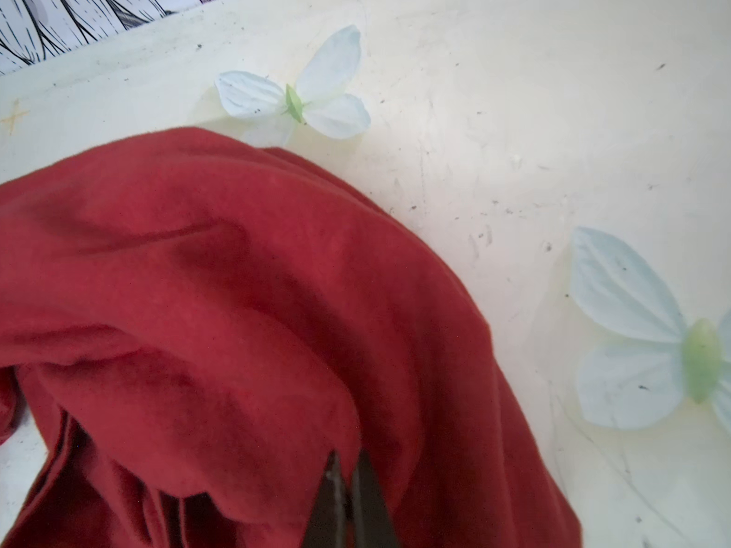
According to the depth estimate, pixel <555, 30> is 19.1 cm from the camera.
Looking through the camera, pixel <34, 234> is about 10.7 cm away.
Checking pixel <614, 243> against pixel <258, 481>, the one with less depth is pixel <258, 481>.
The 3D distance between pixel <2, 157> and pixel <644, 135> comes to 43.7 cm.
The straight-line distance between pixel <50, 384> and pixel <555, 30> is 30.5 cm.
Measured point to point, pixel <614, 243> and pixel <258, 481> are 18.0 cm apart.
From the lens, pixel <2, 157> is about 23.8 cm away.
